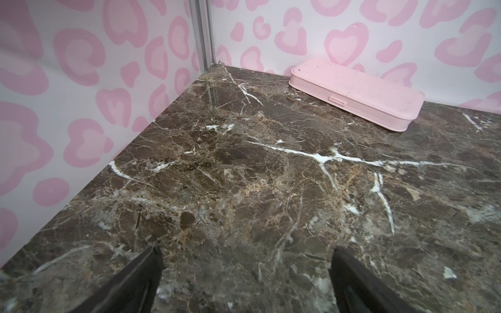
Q1. How far away is the storage box at (376, 99) from the hand's fingertips (centimetres)?
A1. 29.6

